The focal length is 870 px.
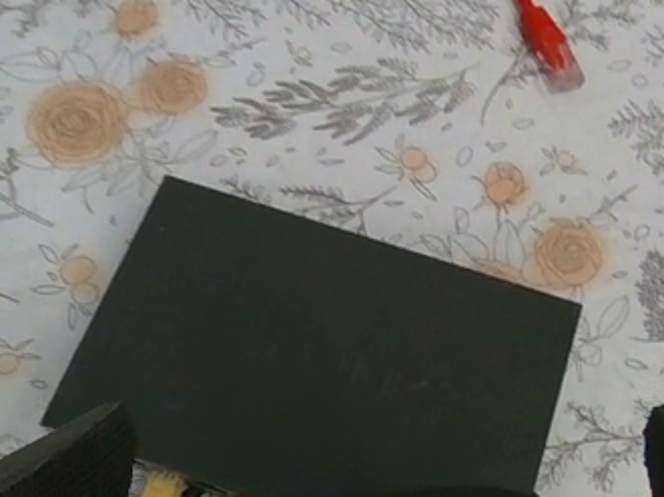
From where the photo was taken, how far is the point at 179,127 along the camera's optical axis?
1.186 feet

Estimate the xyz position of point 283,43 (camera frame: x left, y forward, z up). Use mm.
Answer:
(20, 380, 88)

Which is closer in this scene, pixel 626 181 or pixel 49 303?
pixel 49 303

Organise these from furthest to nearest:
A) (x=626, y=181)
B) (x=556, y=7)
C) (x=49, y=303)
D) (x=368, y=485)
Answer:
(x=556, y=7) > (x=626, y=181) > (x=49, y=303) > (x=368, y=485)

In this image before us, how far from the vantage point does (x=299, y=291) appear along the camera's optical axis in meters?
0.300

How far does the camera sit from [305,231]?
311 mm

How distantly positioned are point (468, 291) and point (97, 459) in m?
0.187

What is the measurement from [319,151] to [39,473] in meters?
0.257

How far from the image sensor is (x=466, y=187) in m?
0.352

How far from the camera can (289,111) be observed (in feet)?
1.199

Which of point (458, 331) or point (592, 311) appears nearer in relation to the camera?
point (458, 331)

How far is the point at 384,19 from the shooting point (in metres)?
0.386

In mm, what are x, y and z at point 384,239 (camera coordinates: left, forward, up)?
(-21, 342, 3)

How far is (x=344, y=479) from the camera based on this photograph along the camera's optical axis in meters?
0.272

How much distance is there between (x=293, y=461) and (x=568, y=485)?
103mm

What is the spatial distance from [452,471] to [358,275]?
7.5cm

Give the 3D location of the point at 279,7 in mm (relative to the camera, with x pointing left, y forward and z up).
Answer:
(22, 388, 105)

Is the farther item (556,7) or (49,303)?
(556,7)

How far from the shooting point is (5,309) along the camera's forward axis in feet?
1.076

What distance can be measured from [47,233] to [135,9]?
0.359 feet

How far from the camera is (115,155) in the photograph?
0.355m

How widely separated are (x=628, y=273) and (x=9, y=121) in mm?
256

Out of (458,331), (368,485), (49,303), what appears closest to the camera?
(368,485)
